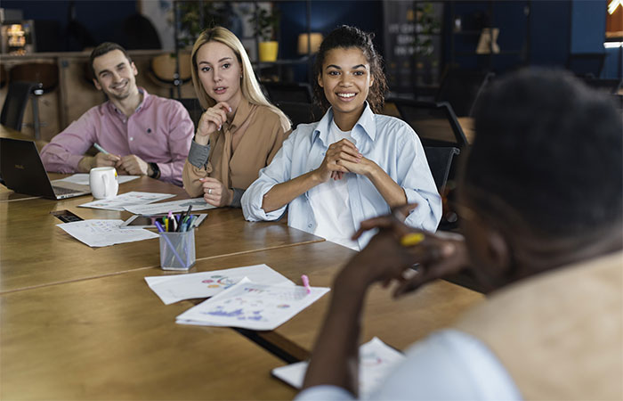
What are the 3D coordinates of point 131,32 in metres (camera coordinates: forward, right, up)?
(9.69, -2.60, 2.42)

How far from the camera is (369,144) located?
86.4 inches

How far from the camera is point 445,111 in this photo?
11.0 ft

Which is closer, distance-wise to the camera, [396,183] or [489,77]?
[396,183]

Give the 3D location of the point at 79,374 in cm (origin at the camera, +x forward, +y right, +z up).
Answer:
(108, -37, -28)

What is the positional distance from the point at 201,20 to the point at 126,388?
5825 mm

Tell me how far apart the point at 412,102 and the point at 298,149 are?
4.82 feet

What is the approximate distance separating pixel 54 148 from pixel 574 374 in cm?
310

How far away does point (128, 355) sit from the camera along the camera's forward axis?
115cm

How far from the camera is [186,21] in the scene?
6.83 meters

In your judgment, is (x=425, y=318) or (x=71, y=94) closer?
(x=425, y=318)

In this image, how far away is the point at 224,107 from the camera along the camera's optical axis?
2590 mm

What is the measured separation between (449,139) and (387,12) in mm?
8429

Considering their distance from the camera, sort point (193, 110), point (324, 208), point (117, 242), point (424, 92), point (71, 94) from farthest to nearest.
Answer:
point (424, 92) > point (71, 94) > point (193, 110) > point (324, 208) > point (117, 242)

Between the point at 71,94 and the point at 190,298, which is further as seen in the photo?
the point at 71,94

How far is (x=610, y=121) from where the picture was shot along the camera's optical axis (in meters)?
0.65

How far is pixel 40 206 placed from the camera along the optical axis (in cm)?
245

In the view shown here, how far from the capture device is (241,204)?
2.26m

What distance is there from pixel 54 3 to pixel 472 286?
8479 millimetres

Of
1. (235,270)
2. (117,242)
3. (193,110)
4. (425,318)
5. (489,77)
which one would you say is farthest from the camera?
(489,77)

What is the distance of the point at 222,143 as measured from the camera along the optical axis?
106 inches

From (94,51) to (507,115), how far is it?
3255 millimetres

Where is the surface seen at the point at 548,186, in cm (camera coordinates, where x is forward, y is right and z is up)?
(63, 22, 1)
